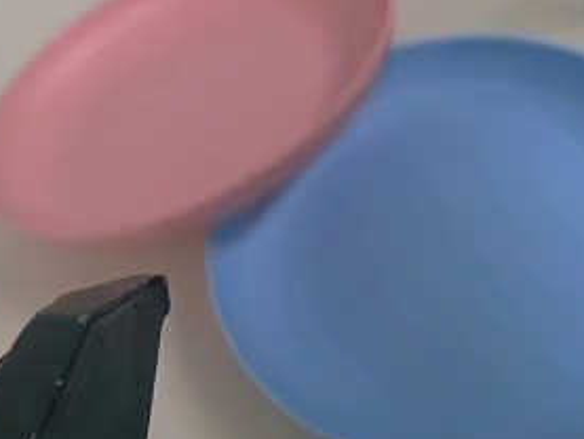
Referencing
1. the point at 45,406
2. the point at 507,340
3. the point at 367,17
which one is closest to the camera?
the point at 45,406

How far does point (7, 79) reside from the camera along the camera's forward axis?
0.403m

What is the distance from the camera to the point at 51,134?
36.0cm

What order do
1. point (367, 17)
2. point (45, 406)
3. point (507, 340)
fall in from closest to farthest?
point (45, 406) < point (507, 340) < point (367, 17)

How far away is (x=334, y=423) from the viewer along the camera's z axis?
25.0 cm

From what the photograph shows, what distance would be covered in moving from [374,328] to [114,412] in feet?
0.671

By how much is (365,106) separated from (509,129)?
0.059 meters

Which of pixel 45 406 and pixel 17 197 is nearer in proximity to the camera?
pixel 45 406

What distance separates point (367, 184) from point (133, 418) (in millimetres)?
236

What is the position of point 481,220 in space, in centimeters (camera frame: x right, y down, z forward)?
(6.9, 0.0, 29.9)

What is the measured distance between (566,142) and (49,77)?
226mm

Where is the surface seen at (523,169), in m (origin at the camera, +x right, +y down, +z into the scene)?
(0.087, -0.019, 0.307)

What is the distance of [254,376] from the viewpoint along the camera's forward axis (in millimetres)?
260

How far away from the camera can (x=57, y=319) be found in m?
0.080

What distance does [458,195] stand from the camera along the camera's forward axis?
30.7 cm

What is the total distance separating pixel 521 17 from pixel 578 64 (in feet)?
0.180

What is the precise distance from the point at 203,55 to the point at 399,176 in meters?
0.110

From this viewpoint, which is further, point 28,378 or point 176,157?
point 176,157

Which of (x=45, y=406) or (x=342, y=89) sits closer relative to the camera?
(x=45, y=406)

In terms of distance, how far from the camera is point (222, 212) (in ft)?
0.953

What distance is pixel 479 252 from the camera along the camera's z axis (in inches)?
11.47

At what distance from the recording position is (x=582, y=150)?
0.306 m

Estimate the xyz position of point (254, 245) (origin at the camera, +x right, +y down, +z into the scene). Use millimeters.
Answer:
(-14, 10, 308)
